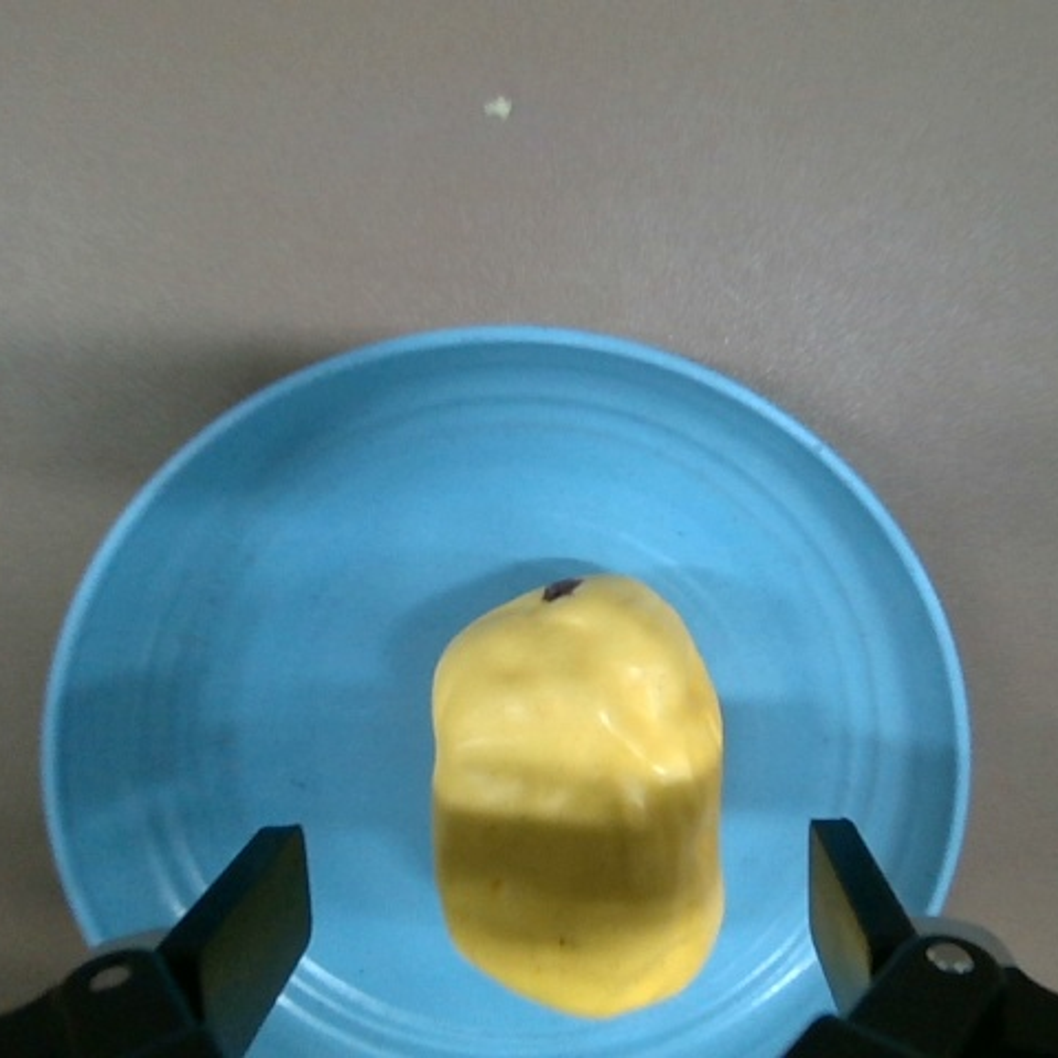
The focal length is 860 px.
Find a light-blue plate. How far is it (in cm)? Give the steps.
Pixel: (265, 616)
Opposite edges: (49, 692), (962, 692)
Span in pixels = 962 - 49 = 913 px
Real span: about 18.9 cm
Distance = focal length * real span / span in pixels = 860 * 18.9 / 913 = 17.8 cm
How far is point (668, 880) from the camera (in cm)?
15.8
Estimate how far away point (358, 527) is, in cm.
18.3
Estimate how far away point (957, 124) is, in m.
0.182
